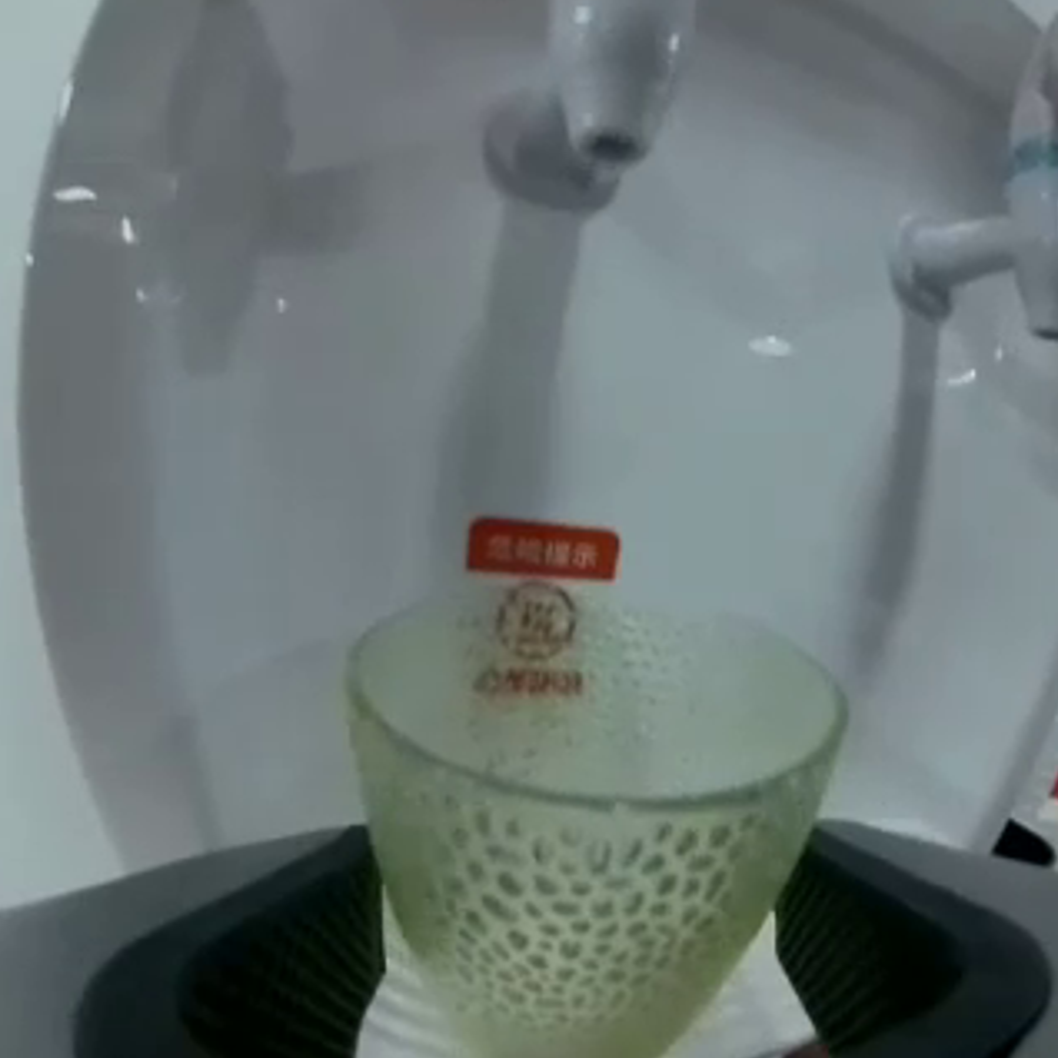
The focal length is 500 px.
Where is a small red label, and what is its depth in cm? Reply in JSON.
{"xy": [540, 550], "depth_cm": 13.0}
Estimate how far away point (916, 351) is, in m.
0.134
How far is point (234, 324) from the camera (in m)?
0.102
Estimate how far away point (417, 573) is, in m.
0.126
